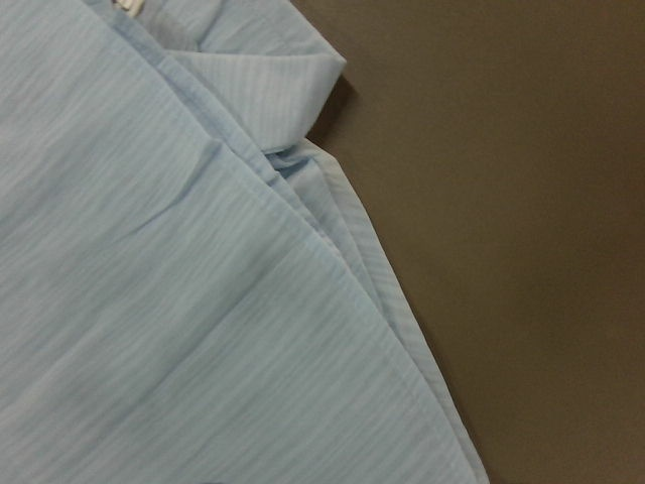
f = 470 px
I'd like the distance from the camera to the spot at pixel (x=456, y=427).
185 mm
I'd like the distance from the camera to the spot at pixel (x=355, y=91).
207 mm
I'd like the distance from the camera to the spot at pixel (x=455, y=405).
187 mm
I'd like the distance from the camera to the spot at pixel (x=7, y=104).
227 mm
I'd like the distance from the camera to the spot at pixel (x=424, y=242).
195 mm
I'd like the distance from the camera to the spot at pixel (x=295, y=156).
202 mm
